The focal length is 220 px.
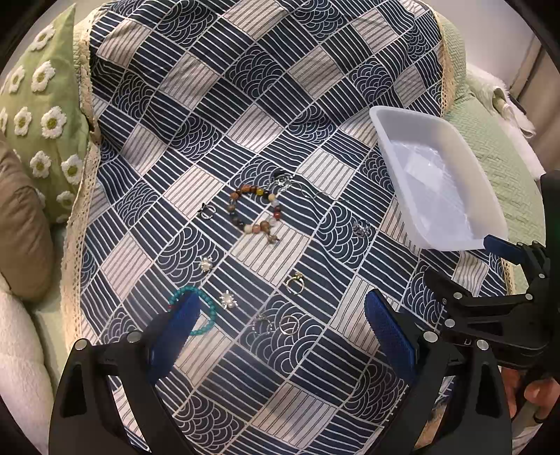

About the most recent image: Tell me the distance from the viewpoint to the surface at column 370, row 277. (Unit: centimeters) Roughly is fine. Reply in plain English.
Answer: Seen from the camera, the surface at column 370, row 277 lies at a depth of 25 centimetres.
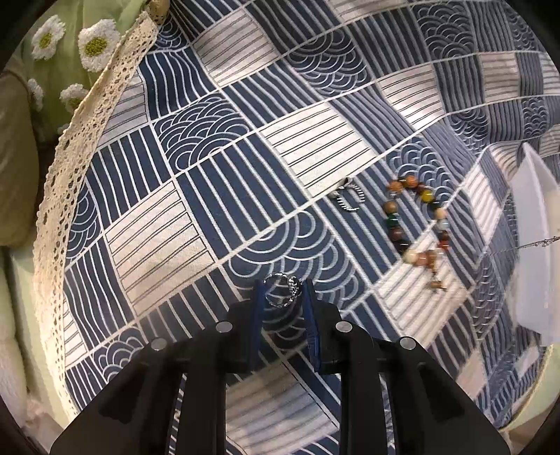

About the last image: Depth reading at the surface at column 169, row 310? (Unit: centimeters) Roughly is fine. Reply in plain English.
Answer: The surface at column 169, row 310 appears at a camera distance of 12 centimetres.
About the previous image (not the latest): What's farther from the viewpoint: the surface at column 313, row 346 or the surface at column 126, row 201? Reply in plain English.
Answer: As for the surface at column 313, row 346 and the surface at column 126, row 201, the farther away is the surface at column 126, row 201.
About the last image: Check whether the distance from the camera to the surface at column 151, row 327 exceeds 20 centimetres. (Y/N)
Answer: N.
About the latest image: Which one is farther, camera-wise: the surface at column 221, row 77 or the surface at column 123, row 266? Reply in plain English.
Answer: Comparing the surface at column 221, row 77 with the surface at column 123, row 266, the object at greater depth is the surface at column 221, row 77.
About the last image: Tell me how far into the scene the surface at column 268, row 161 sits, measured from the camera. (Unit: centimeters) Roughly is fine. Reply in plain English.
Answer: Along the camera's viewing axis, the surface at column 268, row 161 is 16 centimetres out.
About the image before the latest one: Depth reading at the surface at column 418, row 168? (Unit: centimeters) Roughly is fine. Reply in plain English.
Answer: In camera coordinates, the surface at column 418, row 168 has a depth of 34 centimetres.
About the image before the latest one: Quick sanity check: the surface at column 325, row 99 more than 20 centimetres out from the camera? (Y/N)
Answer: Y.
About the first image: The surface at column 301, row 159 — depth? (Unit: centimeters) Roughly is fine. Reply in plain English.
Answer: The surface at column 301, row 159 has a depth from the camera of 33 centimetres.
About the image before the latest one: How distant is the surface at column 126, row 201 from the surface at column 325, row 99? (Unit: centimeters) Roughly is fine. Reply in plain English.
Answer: distance from the surface at column 325, row 99 to the surface at column 126, row 201 is roughly 39 centimetres
